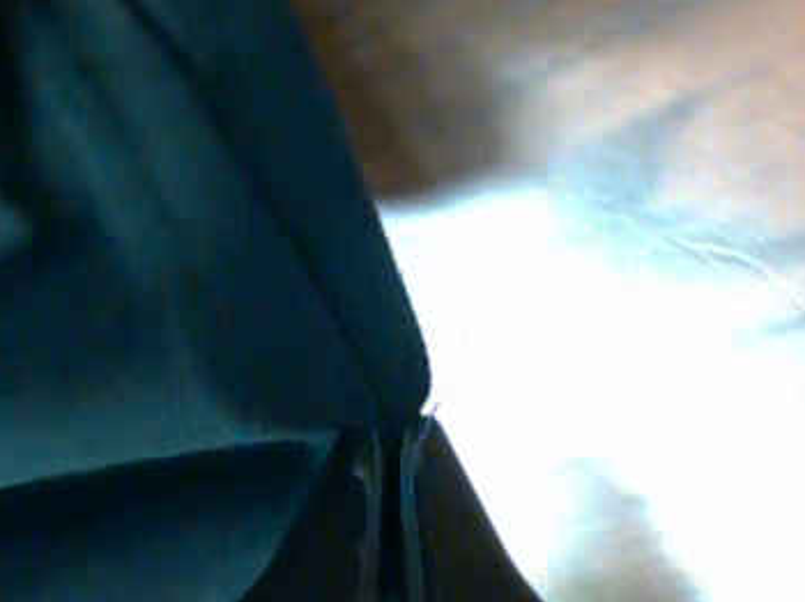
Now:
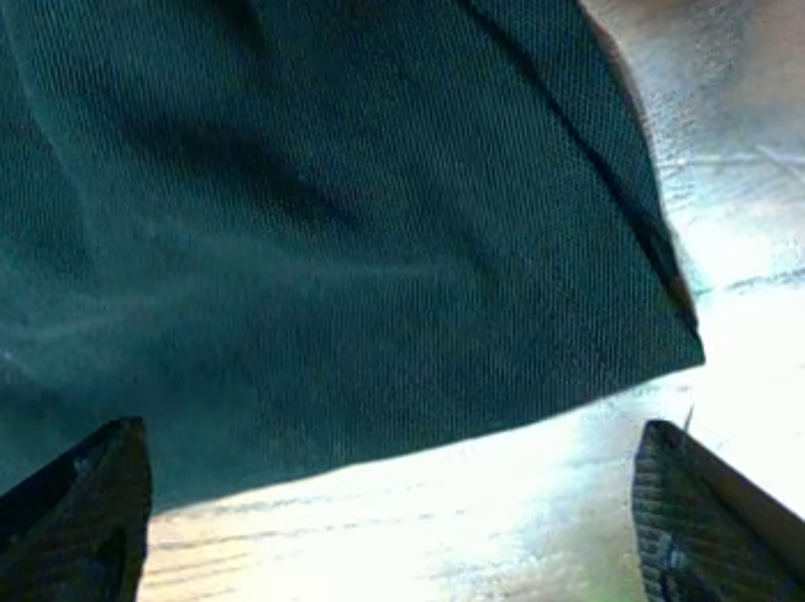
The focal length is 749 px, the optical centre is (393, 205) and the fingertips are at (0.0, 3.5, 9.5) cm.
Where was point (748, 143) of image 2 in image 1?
[669, 237]
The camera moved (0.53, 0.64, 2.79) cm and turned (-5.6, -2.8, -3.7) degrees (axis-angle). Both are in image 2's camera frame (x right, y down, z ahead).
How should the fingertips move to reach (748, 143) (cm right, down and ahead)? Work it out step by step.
In image 1: (669, 237)
Lens distortion: small
Corrected for the turn = (669, 237) rotated by (5.6, 2.8, 3.7) degrees = (711, 183)
Shift in y = 183 − 143 = 40 px
Pixels from centre = 183 − 205 = -22 px
Depth = (focal length × move down − pixels from centre × move ahead) ÷ shift = (749 × 0.64 − (-22) × 2.79) ÷ 40 = (479.36 − (-61.38)) ÷ 40 = 540.74 ÷ 40 = 13.5 cm
Right of the camera = (x − centre x) × depth ÷ focal length = (748 − 393) × 13.5 ÷ 749 = 6.4 cm
Down from the camera = (y − centre y) × depth ÷ focal length = (143 − 205) × 13.5 ÷ 749 = -1.1 cm
Offset = (right, down, depth) − fingertips = (6.4, -1.1, 13.5) − (0.0, 3.5, 9.5) = (6.4, -4.6, 4.0) cm
Between the fingers? no
